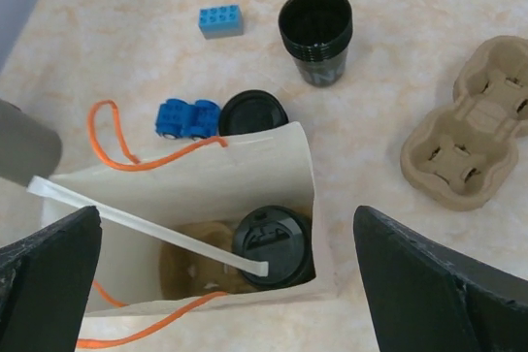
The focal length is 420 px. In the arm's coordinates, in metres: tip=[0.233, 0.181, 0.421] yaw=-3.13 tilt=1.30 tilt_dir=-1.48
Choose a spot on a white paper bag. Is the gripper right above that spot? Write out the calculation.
White paper bag: pixel (233, 179)
Going straight down, the gripper lands at: (322, 304)
Gap right in the picture ≈ -0.059 m
Gap up in the picture ≈ 0.097 m
Picture right, in the arm's axes = (cos(yaw), sin(yaw)) = (cos(-3.13), sin(-3.13)) = (-1.000, -0.012)
Picture up, in the arm's axes = (-sin(yaw), cos(yaw)) = (0.012, -1.000)
Move = gap right * picture right + gap up * picture up = -0.059 * (-1.000, -0.012) + 0.097 * (0.012, -1.000) = (0.060, -0.096) m
New position = tip + move = (0.233, 0.181) + (0.060, -0.096) = (0.293, 0.085) m
Length of the move = sqrt(0.060^2 + (-0.096)^2) = 0.113 m
Lined up (within 0.02 m)? 0.113 >= 0.02, so no
